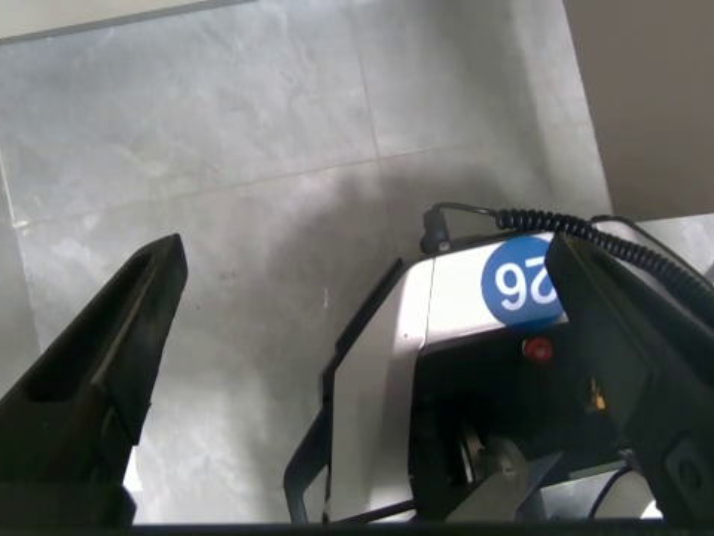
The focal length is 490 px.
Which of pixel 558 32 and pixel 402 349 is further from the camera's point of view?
pixel 558 32

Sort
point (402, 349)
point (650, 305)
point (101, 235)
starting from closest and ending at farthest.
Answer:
point (650, 305), point (402, 349), point (101, 235)

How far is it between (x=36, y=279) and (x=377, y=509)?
606mm

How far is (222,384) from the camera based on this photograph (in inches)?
29.28

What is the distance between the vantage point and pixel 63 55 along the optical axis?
707 mm

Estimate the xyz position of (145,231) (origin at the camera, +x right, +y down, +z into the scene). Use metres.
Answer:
(-0.325, -0.056, 0.726)

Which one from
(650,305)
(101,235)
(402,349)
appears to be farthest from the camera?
(101,235)

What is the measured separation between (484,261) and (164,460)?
582 millimetres

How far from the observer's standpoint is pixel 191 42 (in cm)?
72.2

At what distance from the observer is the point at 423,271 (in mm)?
506

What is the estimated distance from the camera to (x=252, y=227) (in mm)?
739

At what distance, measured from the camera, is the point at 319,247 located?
747 mm

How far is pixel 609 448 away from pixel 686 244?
1.484 ft

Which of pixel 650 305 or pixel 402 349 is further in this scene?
pixel 402 349

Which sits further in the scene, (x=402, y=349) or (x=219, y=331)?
(x=219, y=331)

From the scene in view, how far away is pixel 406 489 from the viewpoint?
504 mm

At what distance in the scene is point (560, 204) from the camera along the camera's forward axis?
77.1 cm

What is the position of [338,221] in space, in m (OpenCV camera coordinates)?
(-0.030, -0.072, 0.749)

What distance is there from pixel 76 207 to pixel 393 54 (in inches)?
21.28

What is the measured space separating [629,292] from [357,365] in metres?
0.415

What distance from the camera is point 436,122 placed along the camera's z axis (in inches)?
29.80

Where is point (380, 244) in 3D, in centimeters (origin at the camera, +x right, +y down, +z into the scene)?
(3.4, -3.6, 75.4)

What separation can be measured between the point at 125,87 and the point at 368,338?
21.43 inches
